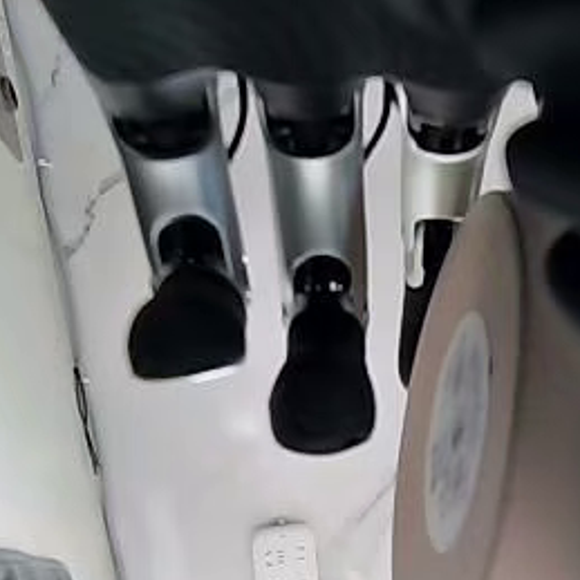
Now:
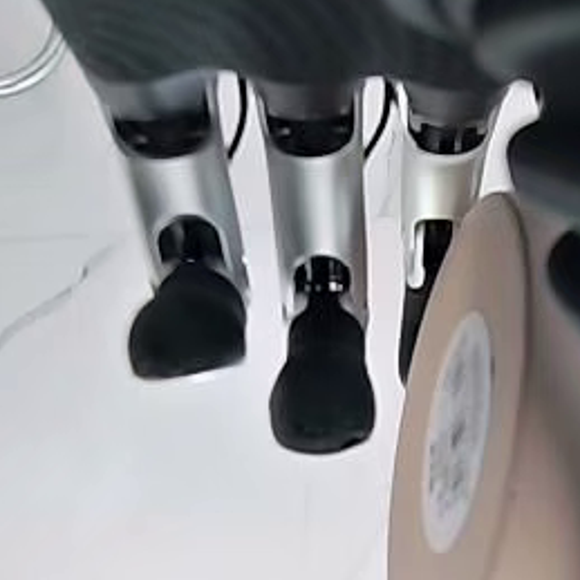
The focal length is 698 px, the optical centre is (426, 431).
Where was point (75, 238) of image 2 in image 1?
hidden
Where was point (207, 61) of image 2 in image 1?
on the gripper
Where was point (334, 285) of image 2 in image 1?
on the gripper
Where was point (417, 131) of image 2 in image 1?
on the gripper
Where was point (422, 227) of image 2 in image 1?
on the gripper
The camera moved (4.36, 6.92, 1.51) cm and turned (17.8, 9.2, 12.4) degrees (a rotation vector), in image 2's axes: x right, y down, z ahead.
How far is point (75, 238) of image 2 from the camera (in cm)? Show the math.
Match in image 1: hidden, so can't triangulate
Depth ≈ 76.4 cm
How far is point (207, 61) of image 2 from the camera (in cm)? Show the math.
Match in image 1: it moves with the camera, so can't triangulate
Depth ≈ 8.2 cm
